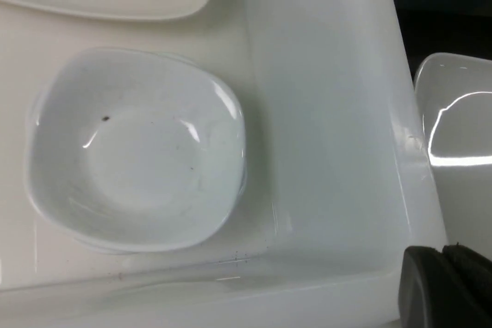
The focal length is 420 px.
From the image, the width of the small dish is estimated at 12.9 centimeters.
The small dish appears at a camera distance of 28.4 centimeters.
